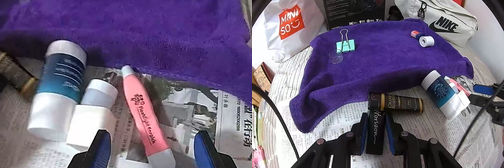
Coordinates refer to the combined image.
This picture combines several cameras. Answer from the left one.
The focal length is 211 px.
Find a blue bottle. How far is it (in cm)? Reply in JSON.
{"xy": [59, 89], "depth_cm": 13.6}
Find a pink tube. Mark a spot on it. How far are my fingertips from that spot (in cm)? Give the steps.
Where the fingertips would meet: at (154, 139), depth ~ 12.9 cm
Pink tube: at (146, 119), depth ~ 14.0 cm
Ahead = object depth - fingertip depth = 14.0 - 12.9 = 1.1 cm
Right of the fingertips ~ -0.5 cm
Down from the fingertips ~ -1.1 cm
Distance = sqrt(ahead**2 + right**2 + down**2) = sqrt(1.1**2 + (-0.5)**2 + (-1.1)**2) = 1.6 cm
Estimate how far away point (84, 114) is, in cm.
13.1
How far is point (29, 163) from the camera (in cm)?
13.8
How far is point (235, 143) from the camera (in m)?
0.135
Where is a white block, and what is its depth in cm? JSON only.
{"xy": [90, 125], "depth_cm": 12.7}
